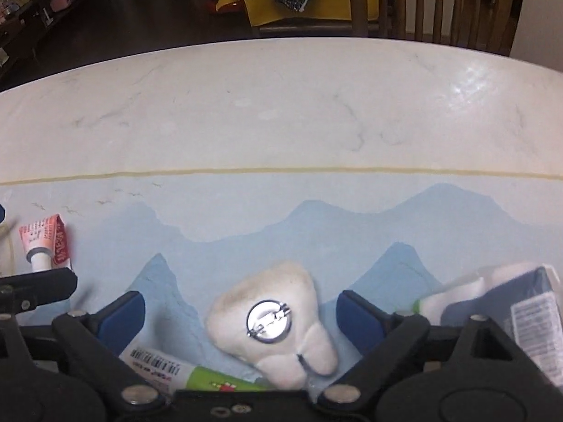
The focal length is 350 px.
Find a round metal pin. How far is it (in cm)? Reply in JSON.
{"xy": [272, 326], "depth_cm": 13.8}
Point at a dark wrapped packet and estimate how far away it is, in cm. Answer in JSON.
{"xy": [526, 316], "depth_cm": 8.1}
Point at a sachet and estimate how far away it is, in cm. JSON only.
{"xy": [44, 242], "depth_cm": 18.2}
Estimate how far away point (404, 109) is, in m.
0.23
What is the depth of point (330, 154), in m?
0.22
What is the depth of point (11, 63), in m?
2.12
